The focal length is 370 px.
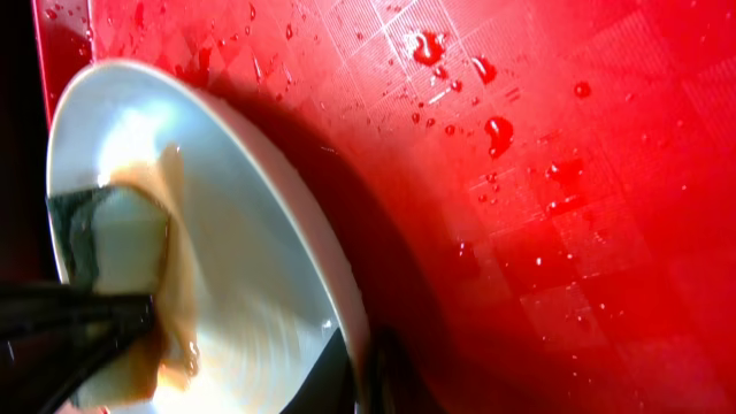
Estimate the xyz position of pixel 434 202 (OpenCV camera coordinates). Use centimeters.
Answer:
(1.5, -0.1, 8.2)

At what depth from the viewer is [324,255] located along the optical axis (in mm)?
90

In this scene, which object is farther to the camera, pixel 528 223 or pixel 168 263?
pixel 168 263

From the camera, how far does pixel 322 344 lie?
10.1cm

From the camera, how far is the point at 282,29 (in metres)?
0.096

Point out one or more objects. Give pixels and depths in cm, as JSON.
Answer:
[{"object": "red tray floor", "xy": [552, 173], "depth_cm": 6.7}]

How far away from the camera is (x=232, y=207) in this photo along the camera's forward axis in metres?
0.110

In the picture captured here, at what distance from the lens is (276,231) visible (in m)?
0.102

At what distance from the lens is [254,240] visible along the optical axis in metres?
0.108

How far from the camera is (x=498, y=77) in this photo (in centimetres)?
6.9

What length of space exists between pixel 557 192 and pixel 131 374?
0.162 m

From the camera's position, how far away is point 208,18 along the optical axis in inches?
4.39

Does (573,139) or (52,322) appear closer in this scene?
(573,139)

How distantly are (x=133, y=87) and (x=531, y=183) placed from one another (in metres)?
0.121

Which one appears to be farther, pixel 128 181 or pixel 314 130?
pixel 128 181

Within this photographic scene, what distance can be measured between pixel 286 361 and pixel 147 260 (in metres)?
0.069

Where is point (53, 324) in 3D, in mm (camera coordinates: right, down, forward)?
(-109, 42, 130)

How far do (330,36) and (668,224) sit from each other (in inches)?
3.03
